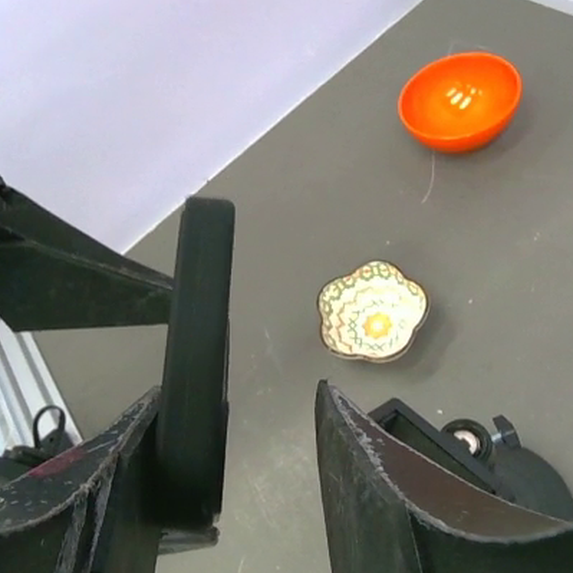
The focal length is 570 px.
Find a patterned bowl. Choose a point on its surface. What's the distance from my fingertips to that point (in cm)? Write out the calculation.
Where the fingertips would meet: pixel (244, 395), depth ≈ 14.9 cm
Patterned bowl: pixel (371, 308), depth ≈ 52.8 cm
Forward = object depth − fingertip depth = 52.8 − 14.9 = 37.9 cm
Right of the fingertips ≈ 10.9 cm
Down from the fingertips ≈ -3.1 cm
Total distance = √(forward² + right² + down²) = √(37.9² + 10.9² + (-3.1)²) = 39.6 cm
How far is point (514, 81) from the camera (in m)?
0.53
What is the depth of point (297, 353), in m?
0.55
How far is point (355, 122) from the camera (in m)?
0.66
